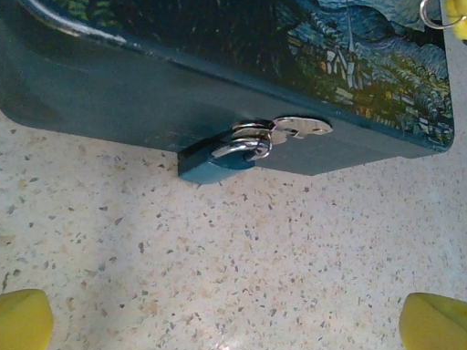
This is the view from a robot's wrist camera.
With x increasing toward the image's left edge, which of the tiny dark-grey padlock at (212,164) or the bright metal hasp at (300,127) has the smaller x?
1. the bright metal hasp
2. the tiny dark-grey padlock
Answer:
1. the bright metal hasp
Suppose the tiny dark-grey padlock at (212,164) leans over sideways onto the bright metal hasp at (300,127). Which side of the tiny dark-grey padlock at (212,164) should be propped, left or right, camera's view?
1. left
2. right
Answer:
2. right
